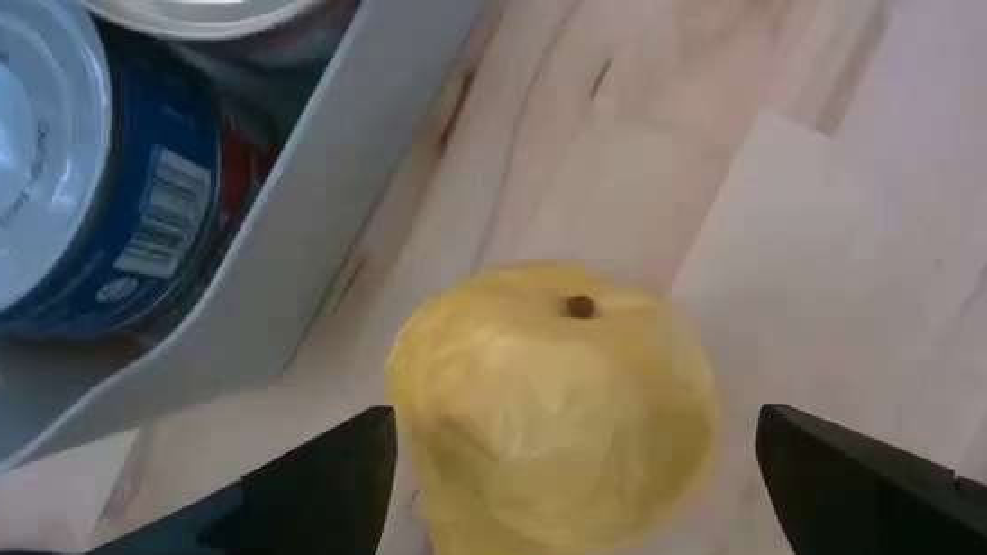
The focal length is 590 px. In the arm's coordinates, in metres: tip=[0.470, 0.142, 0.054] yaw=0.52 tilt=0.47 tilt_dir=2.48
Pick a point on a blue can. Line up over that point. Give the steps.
Blue can: at (87, 236)
Going straight down, the gripper lands at: (586, 432)
Offset right in the image ≈ -0.103 m
Offset up in the image ≈ 0.041 m
Image right, in the arm's axes = (cos(yaw), sin(yaw)) = (cos(0.52), sin(0.52)) = (0.868, 0.497)
Image up, in the arm's axes = (-sin(yaw), cos(yaw)) = (-0.497, 0.868)
Move = offset right × image right + offset up × image up = -0.103 × (0.868, 0.497) + 0.041 × (-0.497, 0.868) = (-0.110, -0.016) m
Goal = tip + move = (0.470, 0.142) + (-0.110, -0.016) = (0.360, 0.126) m
Distance to move = √((-0.110)² + (-0.016)²) = 0.111 m
Lined up before moving (within 0.02 m)? 0.111 ≥ 0.02, so no
